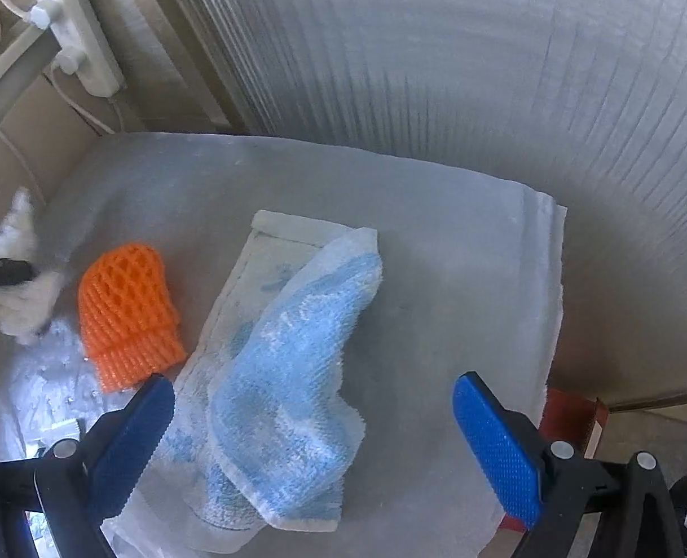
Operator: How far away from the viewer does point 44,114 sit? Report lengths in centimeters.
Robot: approximately 24.2 centimeters
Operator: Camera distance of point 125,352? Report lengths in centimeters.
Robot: approximately 15.4 centimeters
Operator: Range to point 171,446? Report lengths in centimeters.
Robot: approximately 15.6 centimeters
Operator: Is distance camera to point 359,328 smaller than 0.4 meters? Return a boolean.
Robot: true
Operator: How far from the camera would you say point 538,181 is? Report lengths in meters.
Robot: approximately 0.227 meters
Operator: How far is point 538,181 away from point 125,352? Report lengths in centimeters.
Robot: approximately 29.4 centimeters
